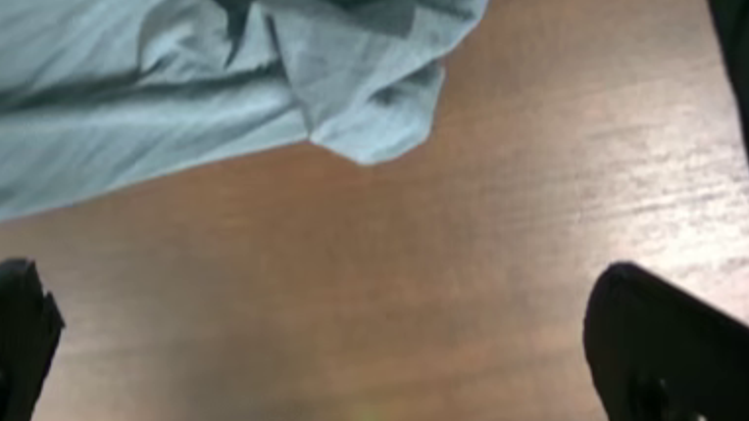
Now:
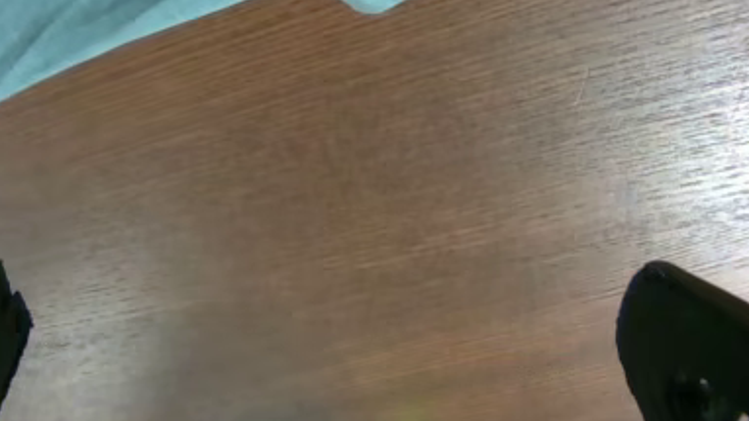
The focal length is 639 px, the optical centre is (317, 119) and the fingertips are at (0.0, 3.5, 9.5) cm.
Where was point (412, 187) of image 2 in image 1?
[379, 263]
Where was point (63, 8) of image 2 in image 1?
[163, 138]
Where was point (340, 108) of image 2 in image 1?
[335, 212]
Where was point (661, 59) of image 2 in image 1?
[533, 196]
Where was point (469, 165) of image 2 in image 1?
[417, 251]
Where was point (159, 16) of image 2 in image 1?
[227, 149]
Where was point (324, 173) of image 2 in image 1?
[320, 250]
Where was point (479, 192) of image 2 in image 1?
[423, 268]
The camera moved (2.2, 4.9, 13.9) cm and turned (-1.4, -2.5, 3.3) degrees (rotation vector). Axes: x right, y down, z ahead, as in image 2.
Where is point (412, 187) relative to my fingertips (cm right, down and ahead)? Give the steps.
In image 1: (379, 263)
Lens distortion: small
Corrected for the turn = (379, 263) rotated by (1.4, 2.5, -3.3) degrees = (415, 243)
Shift in y = 243 - 187 = 56 px
Pixels from centre = 243 - 119 = 124 px
Depth = (focal length · move down - pixels from centre · move ahead) / shift = (639 · 4.9 - 124 · 13.9) / 56 = (3131.1 - 1723.6) / 56 = 1407.5 / 56 = 25.1 cm
Right of the camera = (x - centre x) · depth / focal length = (412 - 317) · 25.1 / 639 = 3.7 cm
Down from the camera = (y - centre y) · depth / focal length = (187 - 119) · 25.1 / 639 = 2.7 cm
Offset = (right, down, depth) - fingertips = (3.7, 2.7, 25.1) - (0.0, 3.5, 9.5) = (3.7, -0.8, 15.6) cm
If I closed now, would that point be between the fingertips? no
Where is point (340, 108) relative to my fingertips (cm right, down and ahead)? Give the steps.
In image 1: (335, 212)
Lens distortion: small
Corrected for the turn = (335, 212) rotated by (1.4, 2.5, -3.3) degrees = (368, 194)
Shift in y = 194 - 108 = 86 px
Pixels from centre = 194 - 119 = 75 px
Depth = (focal length · move down - pixels from centre · move ahead) / shift = (639 · 4.9 - 75 · 13.9) / 86 = (3131.1 - 1042.5) / 86 = 2088.6 / 86 = 24.3 cm
Right of the camera = (x - centre x) · depth / focal length = (340 - 317) · 24.3 / 639 = 0.9 cm
Down from the camera = (y - centre y) · depth / focal length = (108 - 119) · 24.3 / 639 = -0.4 cm
Offset = (right, down, depth) - fingertips = (0.9, -0.4, 24.3) - (0.0, 3.5, 9.5) = (0.9, -3.9, 14.8) cm
If I closed now, would that point be between the fingertips? no
